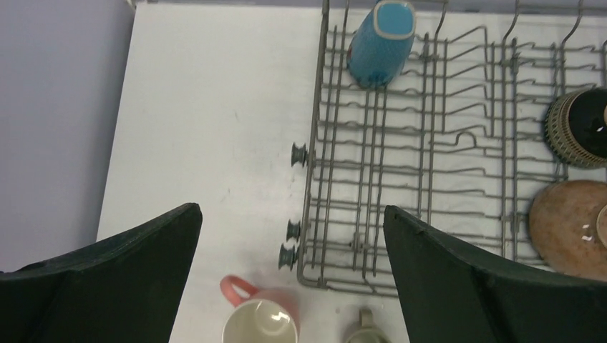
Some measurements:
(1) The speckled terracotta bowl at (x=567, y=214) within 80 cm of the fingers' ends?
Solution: Yes.
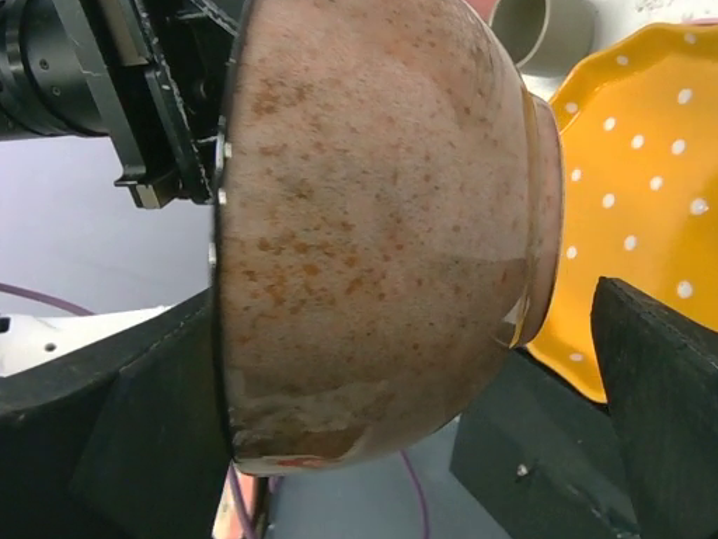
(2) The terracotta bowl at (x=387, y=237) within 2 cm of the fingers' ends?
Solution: No.
